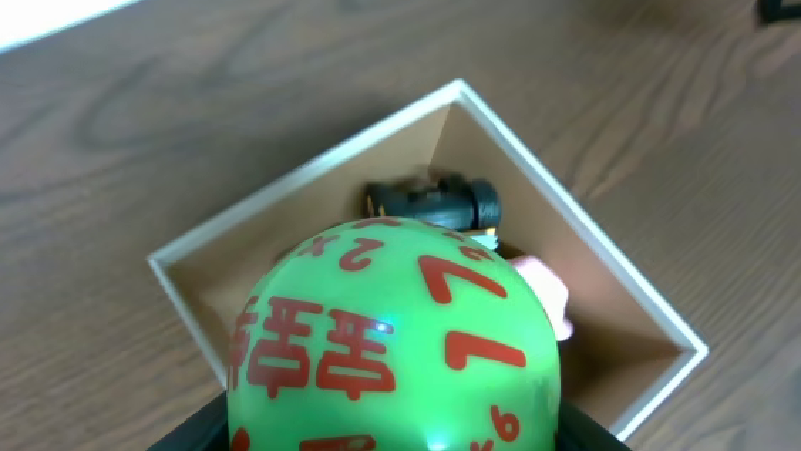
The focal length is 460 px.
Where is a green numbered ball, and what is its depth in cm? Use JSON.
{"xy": [391, 379], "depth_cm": 6.3}
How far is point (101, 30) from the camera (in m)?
0.368
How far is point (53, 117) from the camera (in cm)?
33.8
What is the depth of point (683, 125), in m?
0.388
